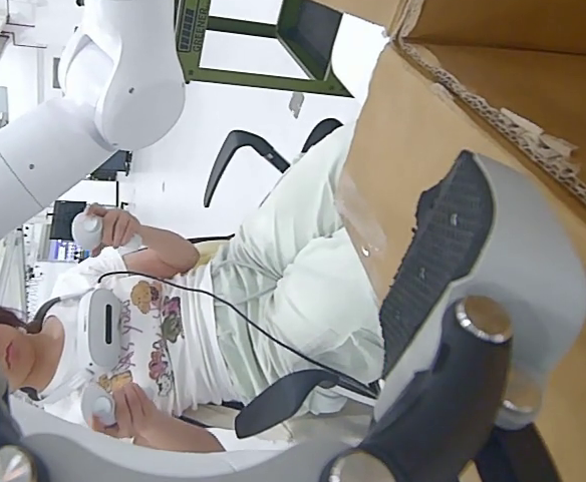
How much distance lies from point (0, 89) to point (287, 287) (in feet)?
21.816

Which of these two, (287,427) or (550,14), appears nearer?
(550,14)

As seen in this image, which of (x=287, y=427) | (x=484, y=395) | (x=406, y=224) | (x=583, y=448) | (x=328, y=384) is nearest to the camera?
(x=484, y=395)

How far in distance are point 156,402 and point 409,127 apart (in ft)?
2.657

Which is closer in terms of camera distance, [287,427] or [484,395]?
[484,395]

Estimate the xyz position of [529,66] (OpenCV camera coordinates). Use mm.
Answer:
(122, -91, 260)

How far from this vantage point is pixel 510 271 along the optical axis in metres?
0.088

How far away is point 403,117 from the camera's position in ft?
0.832

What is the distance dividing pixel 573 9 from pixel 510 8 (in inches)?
1.64

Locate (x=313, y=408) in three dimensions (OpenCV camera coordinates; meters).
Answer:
(0.025, 0.278, 0.872)

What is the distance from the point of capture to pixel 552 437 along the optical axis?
0.185 metres

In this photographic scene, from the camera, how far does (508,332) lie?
0.271 ft

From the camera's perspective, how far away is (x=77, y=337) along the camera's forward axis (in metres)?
0.920

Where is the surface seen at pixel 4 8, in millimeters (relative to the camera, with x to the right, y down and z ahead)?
(-4012, -3189, 5654)

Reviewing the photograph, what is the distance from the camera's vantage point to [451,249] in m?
0.095

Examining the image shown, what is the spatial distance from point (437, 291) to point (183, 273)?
95.4 cm

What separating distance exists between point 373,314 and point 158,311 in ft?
1.402

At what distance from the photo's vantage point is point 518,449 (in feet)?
0.291

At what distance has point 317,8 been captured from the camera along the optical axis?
102.3 cm

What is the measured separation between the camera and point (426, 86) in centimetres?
23.3

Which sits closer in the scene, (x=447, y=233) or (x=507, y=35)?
(x=447, y=233)

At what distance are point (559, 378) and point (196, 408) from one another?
0.886 m

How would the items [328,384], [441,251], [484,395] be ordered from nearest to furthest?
[484,395], [441,251], [328,384]
